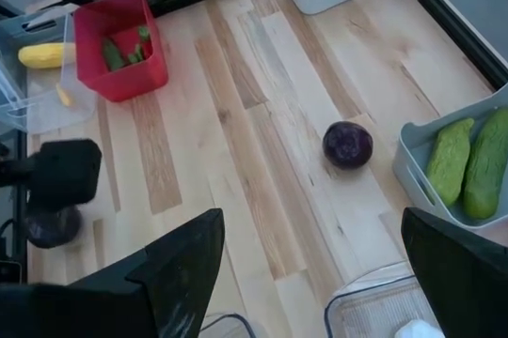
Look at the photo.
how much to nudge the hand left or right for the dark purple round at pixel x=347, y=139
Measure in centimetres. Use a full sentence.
Measured left/right from the fingertips, the dark purple round at pixel x=347, y=139 sits 6.6 centimetres to the right.
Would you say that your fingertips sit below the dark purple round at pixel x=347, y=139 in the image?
Yes.
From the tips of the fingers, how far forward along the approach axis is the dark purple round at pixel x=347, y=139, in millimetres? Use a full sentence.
Along the gripper's pointing direction, the dark purple round at pixel x=347, y=139 lies ahead of the fingertips by 280 millimetres.
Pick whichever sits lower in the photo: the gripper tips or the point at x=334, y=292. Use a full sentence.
The point at x=334, y=292 is lower in the photo.
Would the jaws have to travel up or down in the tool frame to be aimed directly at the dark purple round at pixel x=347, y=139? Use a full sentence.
In gripper coordinates, the vertical direction toward the dark purple round at pixel x=347, y=139 is down.
